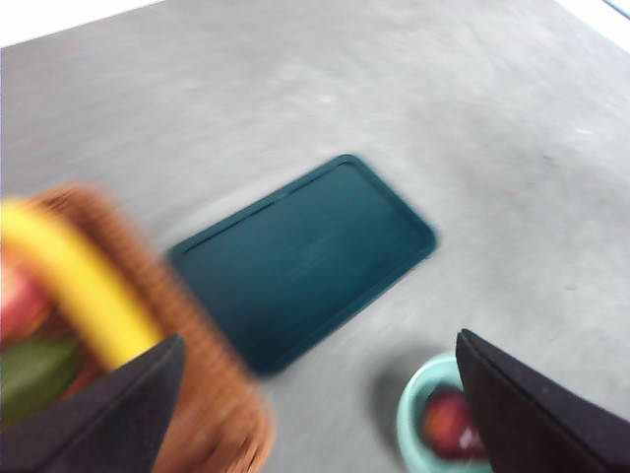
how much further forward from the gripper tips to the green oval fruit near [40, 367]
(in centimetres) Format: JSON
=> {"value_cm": 16.6}
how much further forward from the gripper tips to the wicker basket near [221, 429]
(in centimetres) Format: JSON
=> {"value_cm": 17.3}
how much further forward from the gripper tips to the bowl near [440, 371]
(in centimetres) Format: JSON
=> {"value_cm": 23.1}
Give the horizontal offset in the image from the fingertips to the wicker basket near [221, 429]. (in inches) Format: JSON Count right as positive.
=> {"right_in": -3.2}
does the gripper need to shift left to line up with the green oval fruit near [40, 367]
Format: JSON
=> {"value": true}
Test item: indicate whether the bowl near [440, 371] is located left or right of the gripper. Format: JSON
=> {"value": "right"}
